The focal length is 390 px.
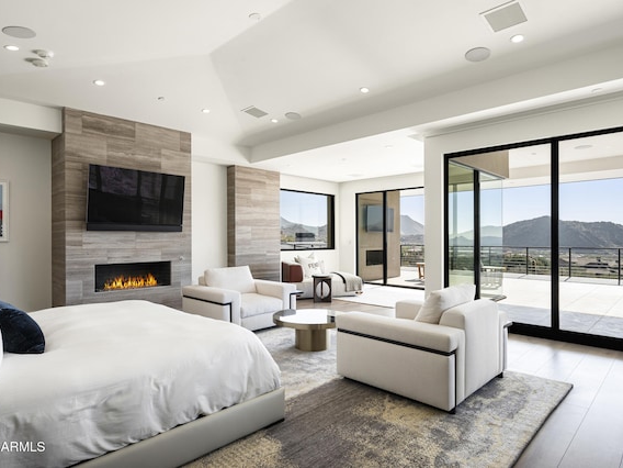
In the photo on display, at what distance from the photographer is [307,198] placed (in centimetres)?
981

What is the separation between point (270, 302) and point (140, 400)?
3.28 metres

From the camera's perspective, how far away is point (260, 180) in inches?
308

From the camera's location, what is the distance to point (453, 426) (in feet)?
8.21

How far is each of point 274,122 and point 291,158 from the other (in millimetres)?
995

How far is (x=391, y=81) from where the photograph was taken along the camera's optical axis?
462 centimetres

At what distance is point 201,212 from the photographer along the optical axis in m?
7.25

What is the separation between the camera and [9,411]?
1609 mm

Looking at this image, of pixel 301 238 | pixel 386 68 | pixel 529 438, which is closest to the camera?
pixel 529 438

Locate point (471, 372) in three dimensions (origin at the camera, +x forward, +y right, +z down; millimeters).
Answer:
(2874, 1196, 1038)

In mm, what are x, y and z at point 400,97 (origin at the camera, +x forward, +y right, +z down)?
(4925, 1146, -1750)

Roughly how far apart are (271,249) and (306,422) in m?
5.49

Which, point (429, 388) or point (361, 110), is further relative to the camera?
point (361, 110)

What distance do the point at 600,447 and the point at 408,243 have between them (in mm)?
8090

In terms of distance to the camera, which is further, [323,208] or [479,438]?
[323,208]

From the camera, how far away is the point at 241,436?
235cm

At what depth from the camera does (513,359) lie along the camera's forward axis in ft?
12.7

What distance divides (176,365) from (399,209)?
873 cm

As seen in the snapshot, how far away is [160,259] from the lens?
19.6ft

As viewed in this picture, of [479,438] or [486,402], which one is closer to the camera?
[479,438]

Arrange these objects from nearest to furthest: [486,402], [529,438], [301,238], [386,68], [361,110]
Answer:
1. [529,438]
2. [486,402]
3. [386,68]
4. [361,110]
5. [301,238]

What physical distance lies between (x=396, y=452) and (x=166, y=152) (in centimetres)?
539

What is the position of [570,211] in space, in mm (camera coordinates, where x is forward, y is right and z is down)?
(4549, 3089, -269)
